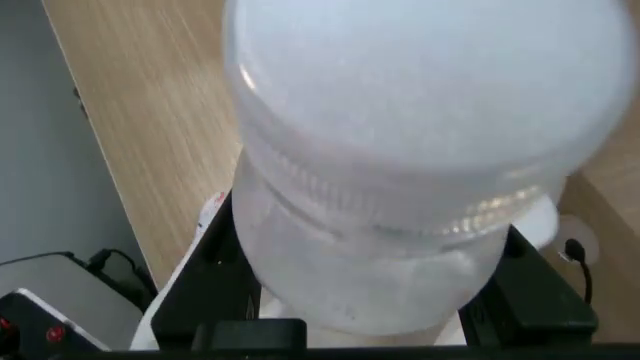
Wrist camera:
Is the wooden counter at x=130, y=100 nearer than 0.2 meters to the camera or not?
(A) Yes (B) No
(B)
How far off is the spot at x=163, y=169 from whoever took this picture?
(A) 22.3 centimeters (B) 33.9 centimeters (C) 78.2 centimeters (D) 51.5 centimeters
(B)
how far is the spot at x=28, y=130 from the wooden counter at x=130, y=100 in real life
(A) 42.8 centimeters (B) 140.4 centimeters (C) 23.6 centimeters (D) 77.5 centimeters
(D)
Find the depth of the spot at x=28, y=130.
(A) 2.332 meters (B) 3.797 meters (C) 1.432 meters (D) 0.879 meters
(D)
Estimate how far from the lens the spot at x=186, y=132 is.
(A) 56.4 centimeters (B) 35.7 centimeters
(B)
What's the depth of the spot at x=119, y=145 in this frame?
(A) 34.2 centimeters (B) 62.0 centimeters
(A)
